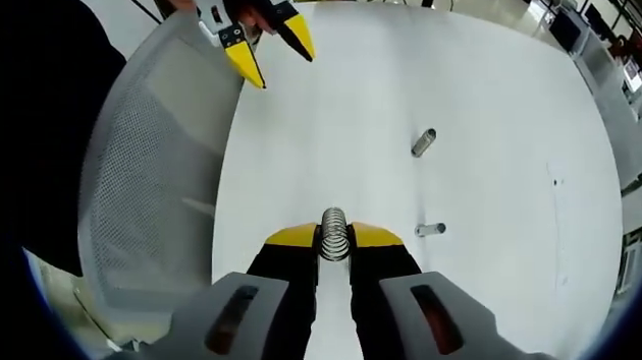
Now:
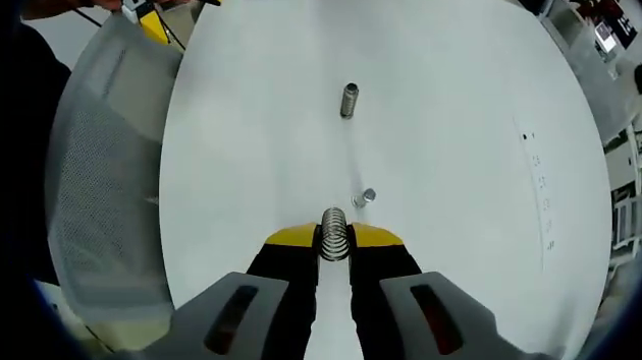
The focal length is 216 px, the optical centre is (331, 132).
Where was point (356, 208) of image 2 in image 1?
[417, 237]
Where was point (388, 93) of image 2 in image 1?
[450, 134]
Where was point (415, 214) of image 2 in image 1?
[462, 245]
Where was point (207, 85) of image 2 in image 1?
[277, 105]
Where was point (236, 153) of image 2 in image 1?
[310, 177]
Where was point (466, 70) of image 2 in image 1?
[512, 116]
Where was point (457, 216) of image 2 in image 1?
[494, 248]
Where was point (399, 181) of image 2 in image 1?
[454, 216]
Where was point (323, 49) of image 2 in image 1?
[393, 85]
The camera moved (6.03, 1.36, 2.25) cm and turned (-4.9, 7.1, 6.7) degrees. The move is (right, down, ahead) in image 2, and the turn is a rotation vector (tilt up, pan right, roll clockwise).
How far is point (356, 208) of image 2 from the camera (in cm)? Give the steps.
Match in image 1: (417, 237)
Lens distortion: too large to triangulate
Estimated depth ≈ 22.4 cm
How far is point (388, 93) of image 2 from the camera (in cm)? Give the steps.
Match in image 1: (450, 134)
Lens distortion: too large to triangulate
Estimated depth ≈ 28.4 cm
